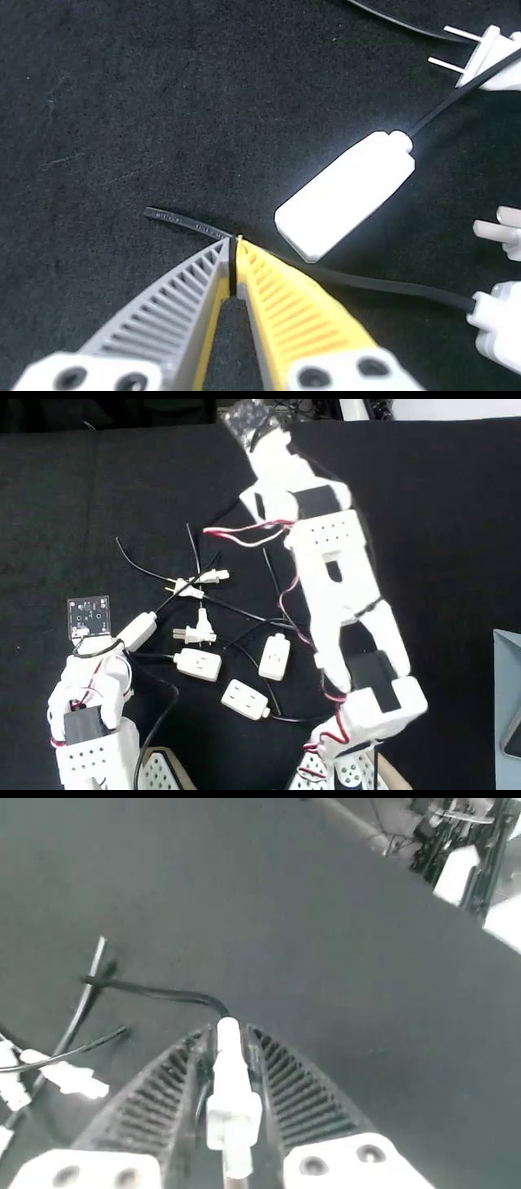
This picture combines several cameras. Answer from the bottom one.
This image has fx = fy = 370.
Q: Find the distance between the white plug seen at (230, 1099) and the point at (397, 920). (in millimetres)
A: 258mm
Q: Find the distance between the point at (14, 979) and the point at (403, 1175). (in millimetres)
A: 248mm
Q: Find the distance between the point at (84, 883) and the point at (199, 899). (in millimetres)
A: 80mm
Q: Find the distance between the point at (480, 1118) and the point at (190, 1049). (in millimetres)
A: 278mm
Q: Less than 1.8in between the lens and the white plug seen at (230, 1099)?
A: no
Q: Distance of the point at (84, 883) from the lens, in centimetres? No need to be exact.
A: 26cm
